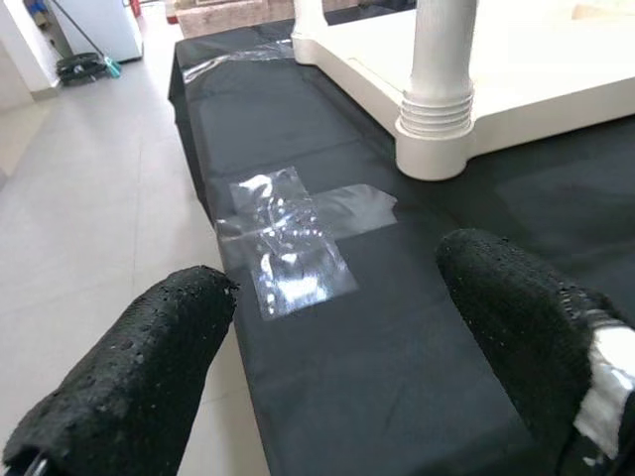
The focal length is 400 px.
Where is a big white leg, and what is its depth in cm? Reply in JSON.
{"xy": [435, 124], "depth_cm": 26.9}
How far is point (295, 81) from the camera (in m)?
0.497
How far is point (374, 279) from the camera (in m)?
0.227
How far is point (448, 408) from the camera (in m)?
0.164
